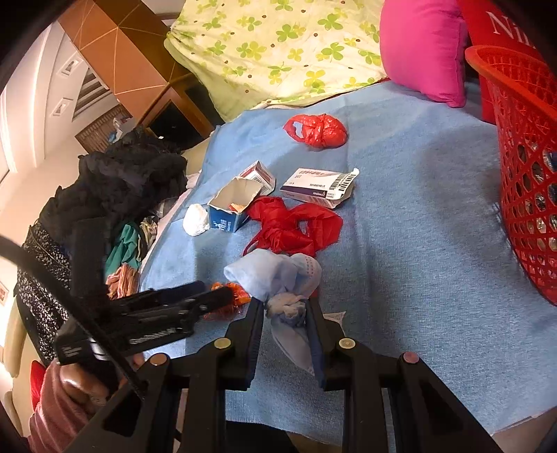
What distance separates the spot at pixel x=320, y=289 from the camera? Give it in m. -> approximately 0.176 m
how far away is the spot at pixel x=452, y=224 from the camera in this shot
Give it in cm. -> approximately 14.3 cm
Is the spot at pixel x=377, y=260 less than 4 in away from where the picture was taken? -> no
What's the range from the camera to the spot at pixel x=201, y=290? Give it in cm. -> approximately 23.5 cm
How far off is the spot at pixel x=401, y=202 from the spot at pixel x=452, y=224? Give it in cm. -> approximately 5.8 cm
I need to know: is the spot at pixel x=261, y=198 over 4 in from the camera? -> yes
